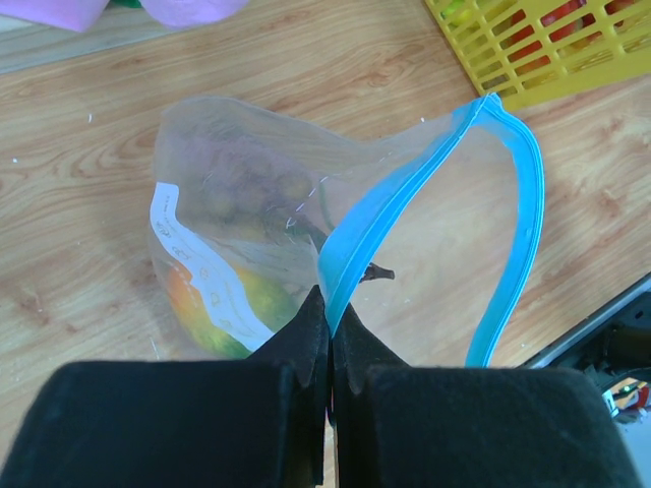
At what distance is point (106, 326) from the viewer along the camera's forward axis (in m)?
0.33

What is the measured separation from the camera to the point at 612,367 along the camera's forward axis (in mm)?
482

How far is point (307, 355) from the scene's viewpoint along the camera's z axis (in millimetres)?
85

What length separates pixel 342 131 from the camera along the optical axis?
0.40 m

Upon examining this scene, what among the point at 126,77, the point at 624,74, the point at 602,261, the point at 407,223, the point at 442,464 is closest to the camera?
the point at 442,464

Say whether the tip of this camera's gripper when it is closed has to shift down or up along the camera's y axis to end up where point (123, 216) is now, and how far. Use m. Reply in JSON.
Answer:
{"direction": "up", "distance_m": 0.045}

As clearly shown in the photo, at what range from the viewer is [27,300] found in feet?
1.01

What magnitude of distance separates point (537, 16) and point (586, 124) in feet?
0.80

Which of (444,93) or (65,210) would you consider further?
(444,93)

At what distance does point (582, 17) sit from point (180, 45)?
1.077ft

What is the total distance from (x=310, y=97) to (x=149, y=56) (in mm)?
146

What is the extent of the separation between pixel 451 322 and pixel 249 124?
0.29 m

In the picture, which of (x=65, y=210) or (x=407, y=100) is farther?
(x=407, y=100)

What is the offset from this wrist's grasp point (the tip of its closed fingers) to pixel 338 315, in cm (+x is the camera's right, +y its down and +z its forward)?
(0.3, 0.1, -3.7)

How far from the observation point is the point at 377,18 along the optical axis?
411 mm

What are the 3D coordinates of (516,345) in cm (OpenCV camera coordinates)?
(21.5, 11.4, 46.1)

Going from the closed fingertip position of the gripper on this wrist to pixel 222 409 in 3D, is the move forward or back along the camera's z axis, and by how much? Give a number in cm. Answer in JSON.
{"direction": "back", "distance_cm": 11.7}

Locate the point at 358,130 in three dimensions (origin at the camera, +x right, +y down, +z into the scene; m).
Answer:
(0.027, -0.118, 0.402)

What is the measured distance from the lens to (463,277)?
0.44 meters

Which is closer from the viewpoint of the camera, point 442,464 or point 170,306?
point 442,464

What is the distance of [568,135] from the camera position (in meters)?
0.49

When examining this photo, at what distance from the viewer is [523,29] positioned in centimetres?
34.5

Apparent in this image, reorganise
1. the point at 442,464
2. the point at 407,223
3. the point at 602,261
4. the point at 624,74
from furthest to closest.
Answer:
1. the point at 602,261
2. the point at 407,223
3. the point at 624,74
4. the point at 442,464

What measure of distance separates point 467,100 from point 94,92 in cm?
37.2

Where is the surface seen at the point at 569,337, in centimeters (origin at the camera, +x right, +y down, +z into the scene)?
(29.2, 11.0, 48.5)

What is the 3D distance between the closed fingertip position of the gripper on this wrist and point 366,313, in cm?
25.9

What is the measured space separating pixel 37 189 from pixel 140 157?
0.268ft
